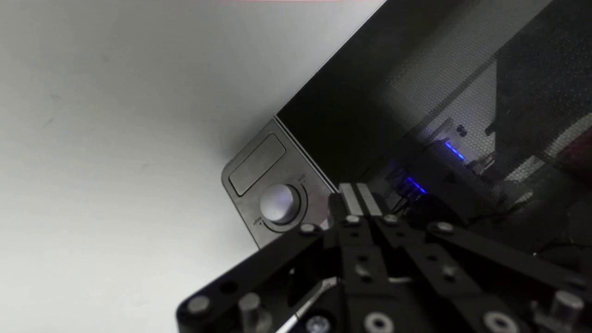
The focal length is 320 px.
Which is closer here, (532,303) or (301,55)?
(532,303)

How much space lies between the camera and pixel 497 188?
0.194 m

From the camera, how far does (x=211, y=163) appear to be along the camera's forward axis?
1.001 feet

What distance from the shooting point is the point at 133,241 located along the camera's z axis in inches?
12.74

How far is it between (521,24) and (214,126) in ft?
0.777

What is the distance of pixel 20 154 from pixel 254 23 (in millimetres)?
179

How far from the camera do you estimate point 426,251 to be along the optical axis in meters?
0.100

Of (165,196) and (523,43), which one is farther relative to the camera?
(165,196)

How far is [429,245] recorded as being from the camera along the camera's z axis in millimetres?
103

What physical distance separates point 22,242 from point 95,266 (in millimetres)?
79

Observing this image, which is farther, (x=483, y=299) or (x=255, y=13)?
(x=255, y=13)

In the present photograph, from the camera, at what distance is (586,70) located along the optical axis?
187mm

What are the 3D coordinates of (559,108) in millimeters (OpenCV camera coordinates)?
(160, -34, 189)

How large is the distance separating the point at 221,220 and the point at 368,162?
0.708ft

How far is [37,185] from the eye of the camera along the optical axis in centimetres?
22.6

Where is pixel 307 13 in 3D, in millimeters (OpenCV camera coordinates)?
(13, -119, 246)

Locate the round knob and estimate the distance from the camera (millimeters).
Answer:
(279,203), 243 millimeters

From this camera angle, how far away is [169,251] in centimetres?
36.8
